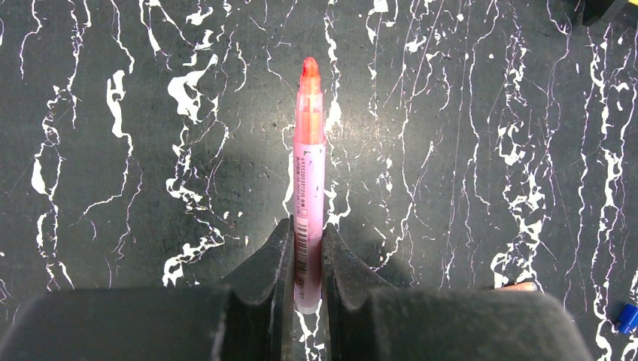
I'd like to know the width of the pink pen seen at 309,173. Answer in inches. I'd estimate 0.4in.
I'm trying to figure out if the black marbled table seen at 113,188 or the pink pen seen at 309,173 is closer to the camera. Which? The pink pen is closer to the camera.
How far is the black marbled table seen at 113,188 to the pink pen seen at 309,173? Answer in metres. 0.222m
